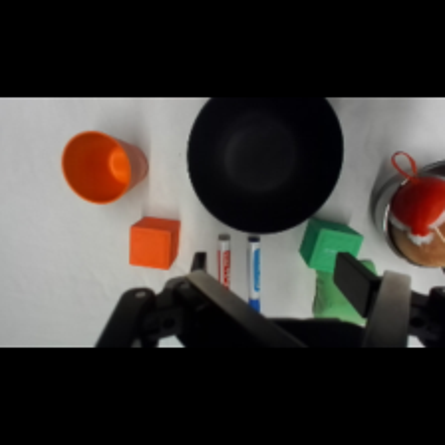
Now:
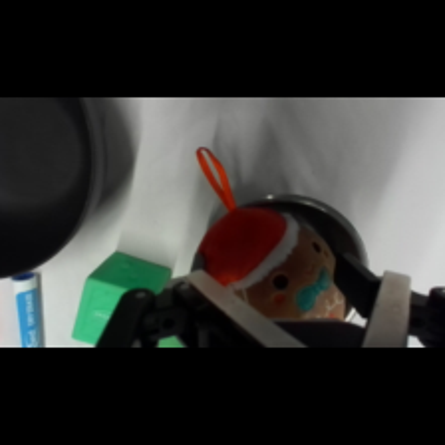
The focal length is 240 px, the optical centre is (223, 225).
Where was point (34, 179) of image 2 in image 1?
[262, 178]
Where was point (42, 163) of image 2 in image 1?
[268, 167]
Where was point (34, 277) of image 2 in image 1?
[259, 241]
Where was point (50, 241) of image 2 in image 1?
[293, 210]
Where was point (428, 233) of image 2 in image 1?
out of view
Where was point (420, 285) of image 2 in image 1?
out of view
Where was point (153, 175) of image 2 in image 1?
hidden
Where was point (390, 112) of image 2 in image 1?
out of view
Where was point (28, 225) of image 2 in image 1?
[263, 206]
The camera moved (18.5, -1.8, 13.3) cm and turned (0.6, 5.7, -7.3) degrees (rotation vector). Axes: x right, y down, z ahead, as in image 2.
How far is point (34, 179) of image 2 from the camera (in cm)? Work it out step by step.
Same point in image 1: (262, 178)
Lens distortion: small
Corrected for the turn = (262, 178) rotated by (-0.6, -5.7, 7.3) degrees = (243, 185)
Parallax in x = 243 - 34 = 209 px
Pixels from centre = 243 - 223 = 20 px
Depth = (focal length × move right - pixels from centre × move ahead) / parallax = (240 × 18.5 - 20 × 13.3) / 209 = (4440 - 266) / 209 = 4174 / 209 = 20.0 cm
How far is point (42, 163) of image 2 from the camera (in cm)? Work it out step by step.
Same point in image 1: (268, 167)
Lens distortion: small
Corrected for the turn = (268, 167) rotated by (-0.6, -5.7, 7.3) degrees = (250, 175)
Parallax in x = 250 - 42 = 208 px
Pixels from centre = 250 - 223 = 27 px
Depth = (focal length × move right - pixels from centre × move ahead) / parallax = (240 × 18.5 - 27 × 13.3) / 208 = (4440 - 359.1) / 208 = 4080.9 / 208 = 19.6 cm
